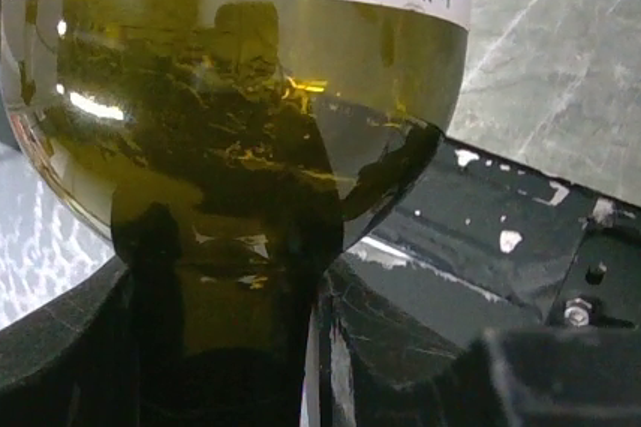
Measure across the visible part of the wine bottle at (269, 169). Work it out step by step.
Physical size: about 5.3 cm
Opposite edges: (36, 169), (421, 169)
Size in the image = 421 - 36 = 385 px
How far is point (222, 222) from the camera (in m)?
0.08
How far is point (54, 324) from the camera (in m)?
0.09
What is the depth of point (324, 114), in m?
0.08
